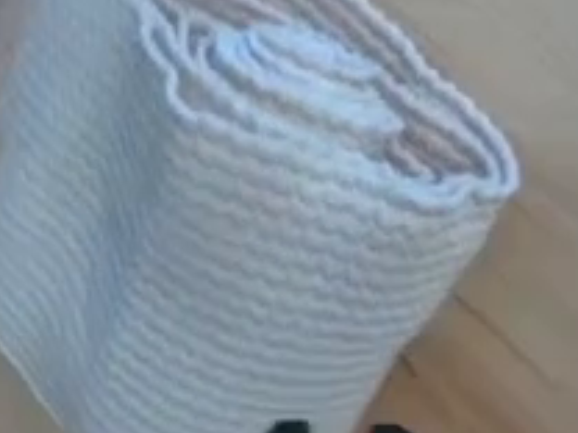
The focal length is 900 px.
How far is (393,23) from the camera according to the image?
15.4cm

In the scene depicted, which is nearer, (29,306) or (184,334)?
(184,334)

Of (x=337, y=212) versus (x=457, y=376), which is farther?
(x=457, y=376)

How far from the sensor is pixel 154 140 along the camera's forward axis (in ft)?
0.466

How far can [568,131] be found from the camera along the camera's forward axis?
0.143m

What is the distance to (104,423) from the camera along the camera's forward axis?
160 mm

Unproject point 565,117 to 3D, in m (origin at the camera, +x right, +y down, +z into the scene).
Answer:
(0.043, -0.015, 0.143)

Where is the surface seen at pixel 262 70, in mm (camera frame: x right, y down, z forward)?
(-4, -22, 142)

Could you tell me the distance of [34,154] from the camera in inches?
6.55

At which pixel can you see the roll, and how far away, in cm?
[215, 220], 13.9 cm

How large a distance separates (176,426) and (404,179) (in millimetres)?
58

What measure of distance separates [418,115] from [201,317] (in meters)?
0.048

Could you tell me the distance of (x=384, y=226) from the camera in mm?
137

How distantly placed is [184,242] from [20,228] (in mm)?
45

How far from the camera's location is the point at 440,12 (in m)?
0.151

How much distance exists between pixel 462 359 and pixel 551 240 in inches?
1.03

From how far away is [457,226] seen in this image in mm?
141
